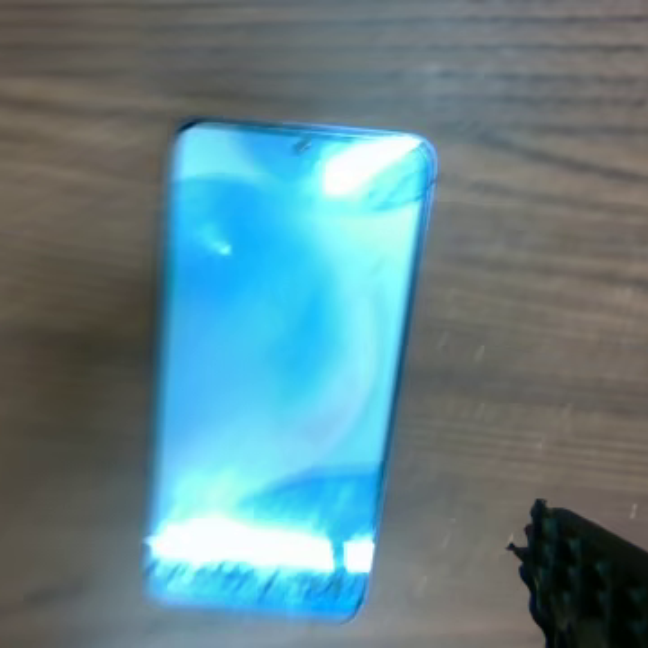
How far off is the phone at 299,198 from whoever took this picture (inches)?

approximately 6.5 inches

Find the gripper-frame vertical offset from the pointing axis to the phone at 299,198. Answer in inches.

1.2 inches up

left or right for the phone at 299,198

right

